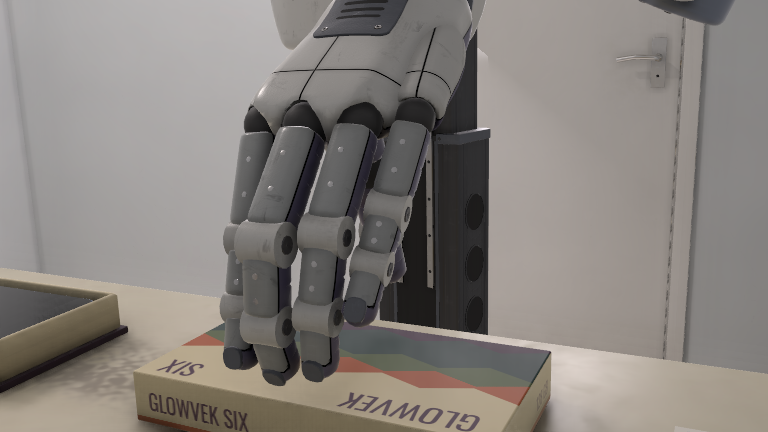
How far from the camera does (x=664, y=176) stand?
2291mm

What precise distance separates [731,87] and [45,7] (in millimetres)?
2798

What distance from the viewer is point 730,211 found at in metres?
2.229

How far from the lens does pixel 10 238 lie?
342.9 cm

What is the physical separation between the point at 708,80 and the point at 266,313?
2.225 meters

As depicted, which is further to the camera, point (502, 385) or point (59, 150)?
point (59, 150)

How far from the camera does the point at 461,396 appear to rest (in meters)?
0.290

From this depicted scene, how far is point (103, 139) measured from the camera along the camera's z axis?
3.249m

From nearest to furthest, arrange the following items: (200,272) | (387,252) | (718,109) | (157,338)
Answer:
1. (387,252)
2. (157,338)
3. (718,109)
4. (200,272)

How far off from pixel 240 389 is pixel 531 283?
2.322m

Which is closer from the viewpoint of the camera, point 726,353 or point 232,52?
point 726,353

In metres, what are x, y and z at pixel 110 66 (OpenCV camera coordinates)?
(-1.177, -0.643, 3.148)

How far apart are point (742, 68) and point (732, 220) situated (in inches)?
17.91

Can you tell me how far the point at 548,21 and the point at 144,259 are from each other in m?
2.034

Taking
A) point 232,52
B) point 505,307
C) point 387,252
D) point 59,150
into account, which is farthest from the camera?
point 59,150

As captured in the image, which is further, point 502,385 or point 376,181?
point 502,385

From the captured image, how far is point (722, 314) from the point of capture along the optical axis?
7.542 ft

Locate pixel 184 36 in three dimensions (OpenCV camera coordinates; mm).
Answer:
(-805, -725, 2953)

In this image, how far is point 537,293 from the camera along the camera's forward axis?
8.345 ft

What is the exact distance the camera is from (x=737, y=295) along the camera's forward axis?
7.444ft

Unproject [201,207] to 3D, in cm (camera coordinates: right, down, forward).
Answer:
(-77.2, -3.6, 309.3)

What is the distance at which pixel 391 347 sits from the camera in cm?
34.1

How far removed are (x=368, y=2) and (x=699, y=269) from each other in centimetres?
224.9
